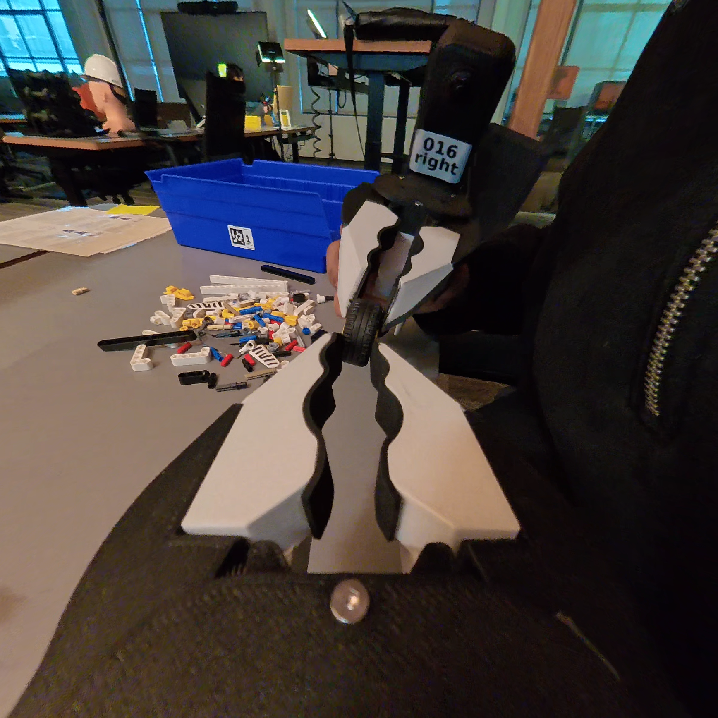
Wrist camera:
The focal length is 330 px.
The range from the camera to point (575, 221) is 20.3 cm.
Point (480, 548) is at a depth of 6.0 cm.
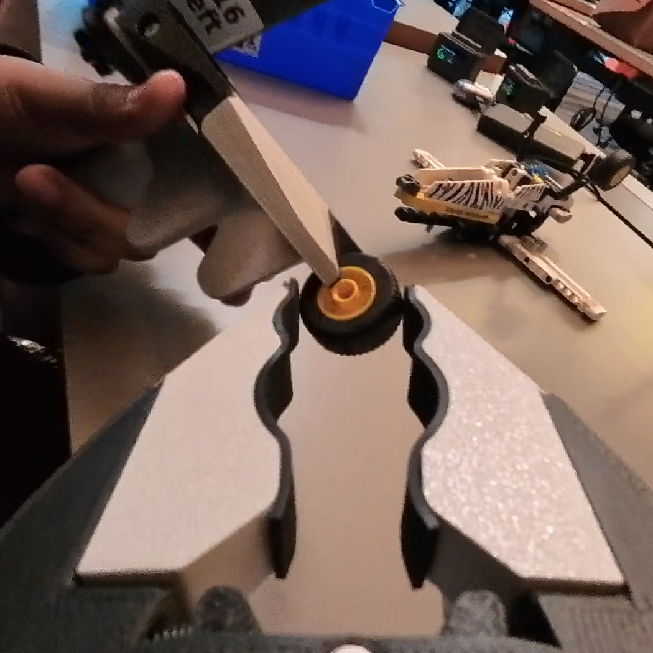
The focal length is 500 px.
The range from the camera to point (203, 553) is 6.6 cm.
Point (104, 20) is at a depth of 20.8 cm.
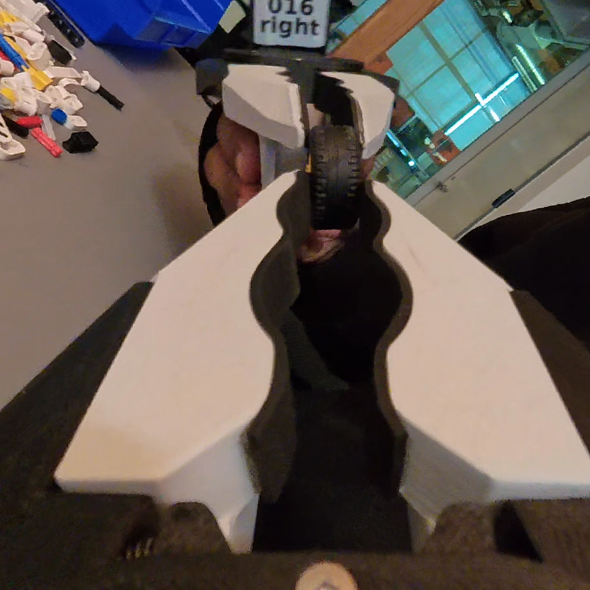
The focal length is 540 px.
The range from the camera to point (149, 167) is 34.0 cm.
Point (75, 505) is at a depth of 6.7 cm.
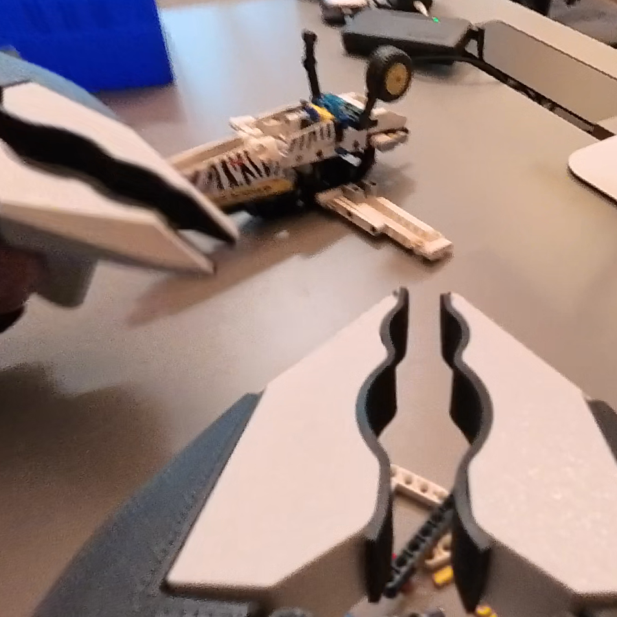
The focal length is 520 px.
The range from the camera to point (215, 390) is 28.6 cm.
Point (246, 182) is at a depth of 34.7 cm.
